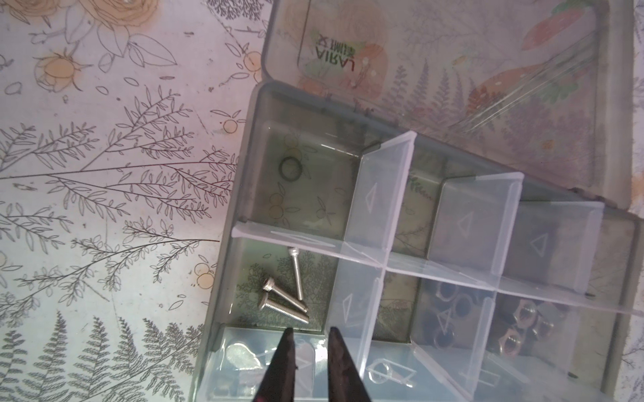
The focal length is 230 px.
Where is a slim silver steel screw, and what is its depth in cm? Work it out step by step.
Pixel: (269, 286)
Edges: (264, 281), (305, 305)
Size in pixels = √((305 - 264)² + (305 - 281)²) = 48 px
Actual size ≈ 3.2 cm
Depth = focal length × actual size / size in pixels = 230 × 3.2 / 48 = 15.3 cm
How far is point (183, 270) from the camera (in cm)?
13.9
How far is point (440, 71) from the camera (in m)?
0.170
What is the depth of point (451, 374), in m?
0.139
